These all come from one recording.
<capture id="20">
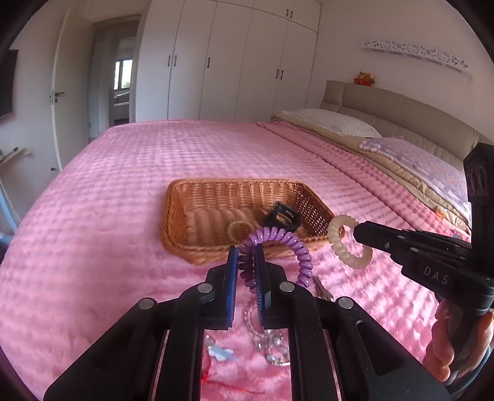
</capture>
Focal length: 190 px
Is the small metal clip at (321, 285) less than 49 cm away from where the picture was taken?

yes

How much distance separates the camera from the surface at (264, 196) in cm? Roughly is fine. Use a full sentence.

Along the camera's viewing axis, the surface at (264, 196) is 41 cm out.

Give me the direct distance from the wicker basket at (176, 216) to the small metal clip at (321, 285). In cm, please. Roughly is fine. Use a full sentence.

The distance separating the wicker basket at (176, 216) and the small metal clip at (321, 285) is roughly 25 cm.

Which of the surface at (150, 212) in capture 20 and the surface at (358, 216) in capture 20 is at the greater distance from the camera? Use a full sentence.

In terms of distance to the camera, between the surface at (150, 212) in capture 20 and the surface at (358, 216) in capture 20 the larger belongs to the surface at (358, 216) in capture 20.

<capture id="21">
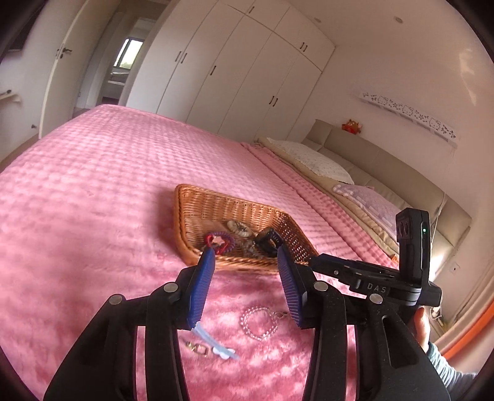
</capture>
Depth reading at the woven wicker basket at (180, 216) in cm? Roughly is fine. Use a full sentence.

The distance from the camera to the woven wicker basket at (180, 216) is 27 cm.

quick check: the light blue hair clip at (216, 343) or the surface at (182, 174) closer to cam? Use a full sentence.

In the depth comparison of the light blue hair clip at (216, 343) and the surface at (182, 174), the closer one is the light blue hair clip at (216, 343).

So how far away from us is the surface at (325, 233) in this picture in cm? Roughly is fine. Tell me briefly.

The depth at the surface at (325, 233) is 68 cm.

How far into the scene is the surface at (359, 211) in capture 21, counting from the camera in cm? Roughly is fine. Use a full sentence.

In camera coordinates, the surface at (359, 211) in capture 21 has a depth of 90 cm.

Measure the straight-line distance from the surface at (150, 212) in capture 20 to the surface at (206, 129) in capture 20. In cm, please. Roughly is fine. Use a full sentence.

The segment joining the surface at (150, 212) in capture 20 and the surface at (206, 129) in capture 20 has a length of 80 cm.

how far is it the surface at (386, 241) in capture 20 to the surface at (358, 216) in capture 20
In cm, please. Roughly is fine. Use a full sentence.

The straight-line distance between the surface at (386, 241) in capture 20 and the surface at (358, 216) in capture 20 is 39 cm.

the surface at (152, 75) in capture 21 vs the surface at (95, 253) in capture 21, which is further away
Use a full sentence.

Out of the surface at (152, 75) in capture 21 and the surface at (95, 253) in capture 21, the one further from the camera is the surface at (152, 75) in capture 21.

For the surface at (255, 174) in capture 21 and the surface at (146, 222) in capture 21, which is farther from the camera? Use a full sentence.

In terms of distance to the camera, between the surface at (255, 174) in capture 21 and the surface at (146, 222) in capture 21 the larger belongs to the surface at (255, 174) in capture 21.

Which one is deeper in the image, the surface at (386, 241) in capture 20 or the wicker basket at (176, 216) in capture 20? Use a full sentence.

Between the wicker basket at (176, 216) in capture 20 and the surface at (386, 241) in capture 20, the one lying at greater depth is the wicker basket at (176, 216) in capture 20.

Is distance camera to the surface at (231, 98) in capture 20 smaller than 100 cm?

no

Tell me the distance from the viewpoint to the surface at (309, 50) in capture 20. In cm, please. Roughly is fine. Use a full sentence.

The depth at the surface at (309, 50) in capture 20 is 178 cm.

